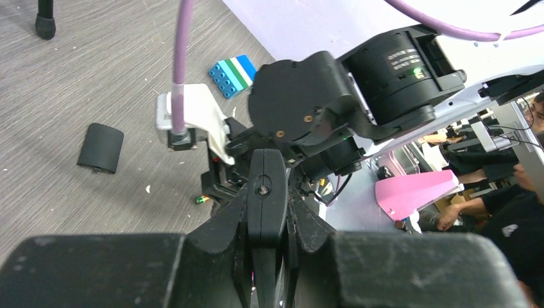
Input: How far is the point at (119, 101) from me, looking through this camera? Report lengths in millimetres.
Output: 363
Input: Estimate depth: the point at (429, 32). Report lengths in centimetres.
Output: 22.3
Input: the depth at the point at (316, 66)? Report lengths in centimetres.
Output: 17.6
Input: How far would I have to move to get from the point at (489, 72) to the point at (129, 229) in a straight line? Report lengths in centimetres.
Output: 39.1
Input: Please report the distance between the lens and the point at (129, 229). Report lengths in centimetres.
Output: 30.7
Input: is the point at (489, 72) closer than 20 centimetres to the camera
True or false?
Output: false
